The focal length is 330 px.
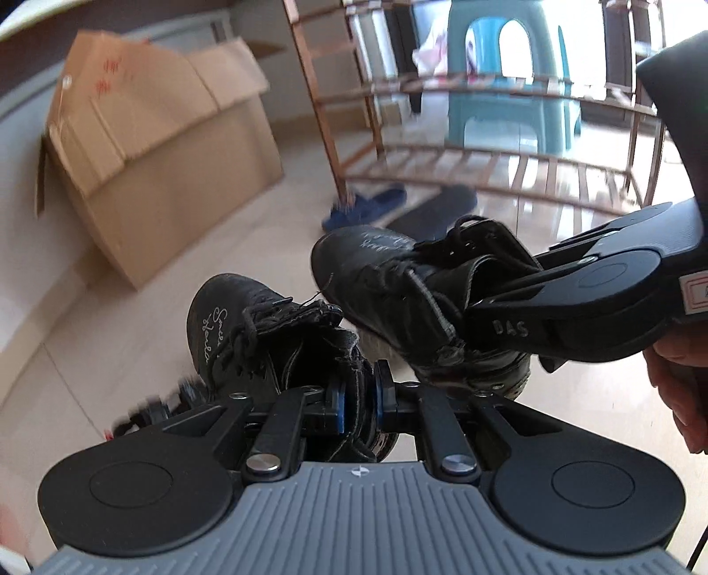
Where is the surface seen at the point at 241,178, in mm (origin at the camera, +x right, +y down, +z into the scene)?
(-345, -328, 875)

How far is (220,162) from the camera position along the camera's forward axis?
0.80 meters

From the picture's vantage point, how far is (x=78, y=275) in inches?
32.59

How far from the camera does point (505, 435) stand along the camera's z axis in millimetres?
68

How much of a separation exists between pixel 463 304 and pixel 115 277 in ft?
3.62

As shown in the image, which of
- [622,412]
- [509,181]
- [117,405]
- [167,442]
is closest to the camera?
[167,442]

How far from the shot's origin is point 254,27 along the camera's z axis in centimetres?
107.5

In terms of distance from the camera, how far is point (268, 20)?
103.1 centimetres

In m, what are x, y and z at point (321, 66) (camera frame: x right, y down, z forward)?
(-0.161, -0.927, 1.126)

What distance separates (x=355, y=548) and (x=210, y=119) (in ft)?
3.00

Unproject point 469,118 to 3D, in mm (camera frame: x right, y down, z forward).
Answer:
(317, -505, 831)

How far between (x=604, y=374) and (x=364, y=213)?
1.700 ft

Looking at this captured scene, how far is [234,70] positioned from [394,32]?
2.502ft

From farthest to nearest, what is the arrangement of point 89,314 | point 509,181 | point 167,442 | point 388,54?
point 388,54, point 89,314, point 509,181, point 167,442

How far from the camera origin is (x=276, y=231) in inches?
29.82

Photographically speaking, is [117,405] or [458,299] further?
[117,405]

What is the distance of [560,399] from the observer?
324 millimetres

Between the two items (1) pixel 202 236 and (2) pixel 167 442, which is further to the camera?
(1) pixel 202 236

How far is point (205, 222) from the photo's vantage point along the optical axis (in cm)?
83.0

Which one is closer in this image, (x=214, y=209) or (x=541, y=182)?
(x=541, y=182)

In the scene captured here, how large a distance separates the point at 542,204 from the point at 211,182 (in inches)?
32.27

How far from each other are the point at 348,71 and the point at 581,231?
1056 millimetres

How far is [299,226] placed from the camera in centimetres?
74.6
